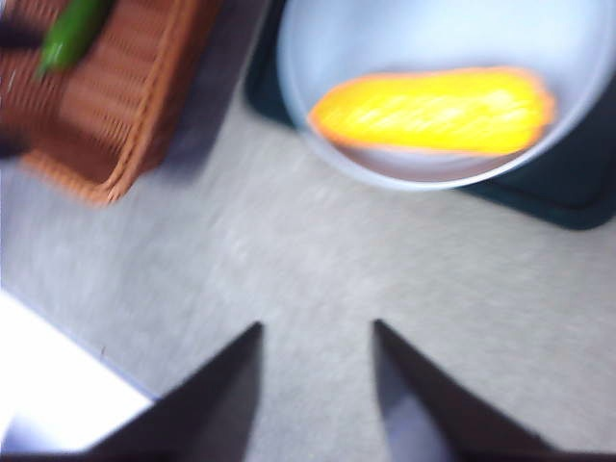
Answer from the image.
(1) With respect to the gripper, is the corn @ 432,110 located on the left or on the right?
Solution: Right.
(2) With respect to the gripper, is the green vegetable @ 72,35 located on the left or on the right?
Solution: Left.
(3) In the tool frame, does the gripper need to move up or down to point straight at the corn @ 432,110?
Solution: Up.
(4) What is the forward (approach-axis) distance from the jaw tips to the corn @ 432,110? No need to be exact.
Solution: 0.15 m.
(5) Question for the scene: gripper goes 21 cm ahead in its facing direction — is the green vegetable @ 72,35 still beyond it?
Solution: Yep.
